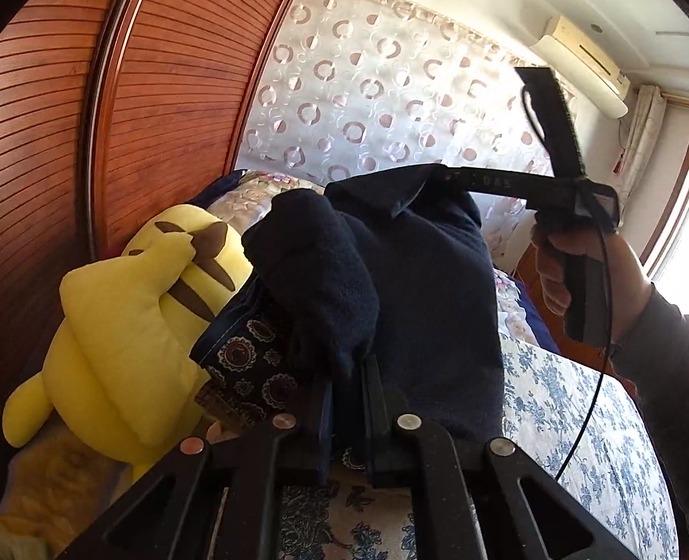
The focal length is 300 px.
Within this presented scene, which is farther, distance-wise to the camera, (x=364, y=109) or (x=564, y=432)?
(x=364, y=109)

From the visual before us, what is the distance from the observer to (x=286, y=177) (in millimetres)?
1248

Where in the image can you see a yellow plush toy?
(126, 313)

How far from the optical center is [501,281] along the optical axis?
1351 millimetres

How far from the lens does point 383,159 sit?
6.076 ft

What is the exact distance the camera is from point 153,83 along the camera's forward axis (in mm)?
428

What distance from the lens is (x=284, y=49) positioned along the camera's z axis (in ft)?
4.92

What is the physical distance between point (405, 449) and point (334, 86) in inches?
78.94

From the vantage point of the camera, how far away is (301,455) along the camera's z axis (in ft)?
0.23

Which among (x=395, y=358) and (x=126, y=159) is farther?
(x=126, y=159)

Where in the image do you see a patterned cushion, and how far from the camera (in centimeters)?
(248, 367), 12.6 centimeters

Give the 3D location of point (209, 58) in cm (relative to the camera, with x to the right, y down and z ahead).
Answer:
(-34.7, -57.1, 56.5)

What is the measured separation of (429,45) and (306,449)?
209.8 centimetres

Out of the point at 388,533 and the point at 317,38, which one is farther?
the point at 317,38

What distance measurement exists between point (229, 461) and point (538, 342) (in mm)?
1259

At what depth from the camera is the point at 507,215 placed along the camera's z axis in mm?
1918

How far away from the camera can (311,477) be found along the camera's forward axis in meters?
0.07

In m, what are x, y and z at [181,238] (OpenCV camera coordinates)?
(-0.194, -0.051, 0.322)

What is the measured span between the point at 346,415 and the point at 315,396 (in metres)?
0.02
